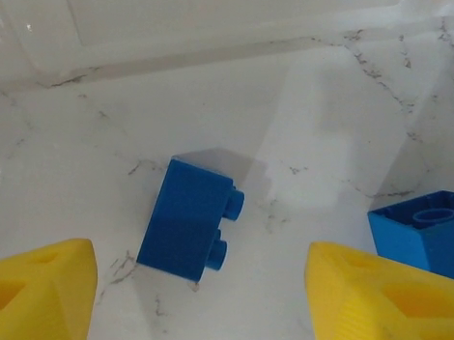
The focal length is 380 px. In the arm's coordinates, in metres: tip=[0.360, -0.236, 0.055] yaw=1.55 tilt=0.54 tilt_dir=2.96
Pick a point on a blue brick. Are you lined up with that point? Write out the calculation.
Blue brick: pixel (189, 218)
Spot straight below the gripper: (197, 247)
Gap right in the image ≈ -0.002 m
Gap up in the image ≈ 0.008 m
Image right, in the arm's axes = (cos(yaw), sin(yaw)) = (cos(1.55), sin(1.55)) = (0.021, 1.000)
Image up, in the arm's axes = (-sin(yaw), cos(yaw)) = (-1.000, 0.021)
Move = gap right × image right + gap up × image up = -0.002 × (0.021, 1.000) + 0.008 × (-1.000, 0.021) = (-0.008, -0.002) m
Goal = tip + move = (0.360, -0.236) + (-0.008, -0.002) = (0.352, -0.238) m
Length of the move = √((-0.008)² + (-0.002)²) = 0.008 m
Lined up (within 0.02 m)? 0.008 < 0.02, so yes
